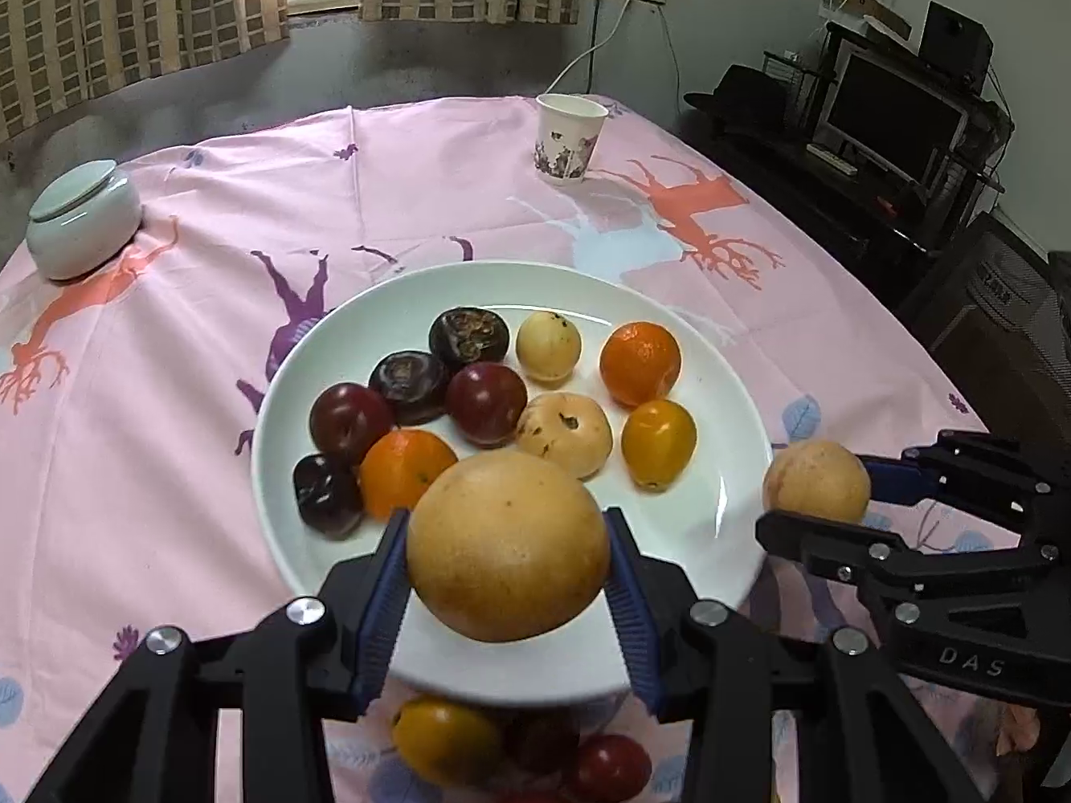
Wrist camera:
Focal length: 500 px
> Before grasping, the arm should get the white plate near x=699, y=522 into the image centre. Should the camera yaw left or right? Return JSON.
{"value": "right"}
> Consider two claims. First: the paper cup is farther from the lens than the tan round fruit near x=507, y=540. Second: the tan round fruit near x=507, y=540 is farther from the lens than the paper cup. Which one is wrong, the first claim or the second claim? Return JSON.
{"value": "the second claim"}
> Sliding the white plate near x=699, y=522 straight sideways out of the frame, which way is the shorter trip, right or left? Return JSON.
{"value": "right"}
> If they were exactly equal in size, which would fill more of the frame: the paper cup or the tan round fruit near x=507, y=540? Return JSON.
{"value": "the tan round fruit"}
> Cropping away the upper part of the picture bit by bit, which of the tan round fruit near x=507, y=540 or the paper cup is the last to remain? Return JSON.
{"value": "the tan round fruit"}
